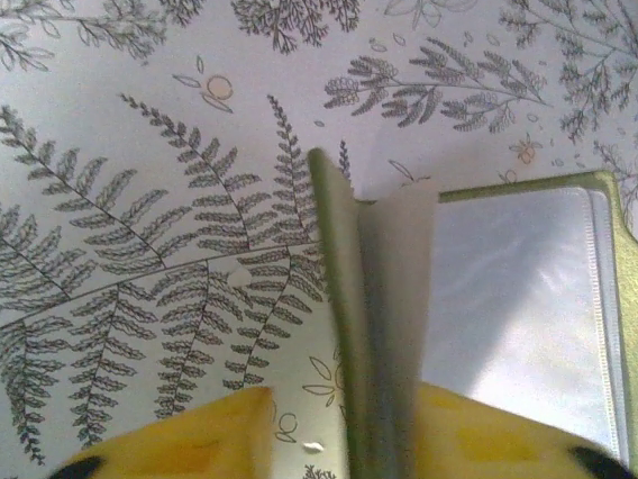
Prompt: What depth does the camera see point x=431, y=283 at?
[A] 154 millimeters
[B] 101 millimeters
Response: [A] 154 millimeters

Prompt: Point x=215, y=218 — depth?
[A] 403 millimeters
[B] 130 millimeters
[C] 229 millimeters
Response: [B] 130 millimeters

Prompt: Between point x=541, y=206 and point x=35, y=383, what's closest to the camera?
[A] point x=35, y=383
[B] point x=541, y=206
Response: [A] point x=35, y=383

